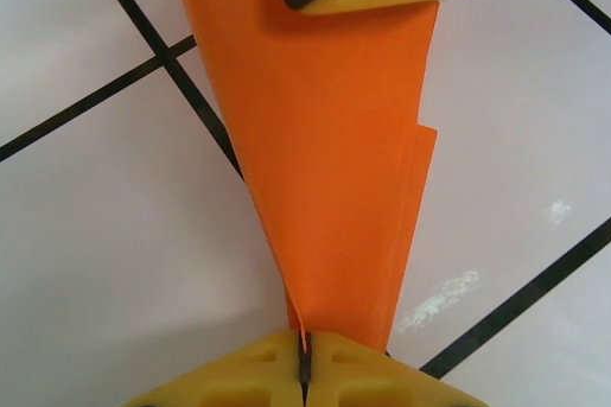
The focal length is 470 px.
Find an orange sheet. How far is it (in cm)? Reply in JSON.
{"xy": [318, 93], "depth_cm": 11.5}
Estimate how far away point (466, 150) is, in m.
0.11
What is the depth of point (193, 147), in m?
0.12
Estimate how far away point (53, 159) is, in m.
0.12
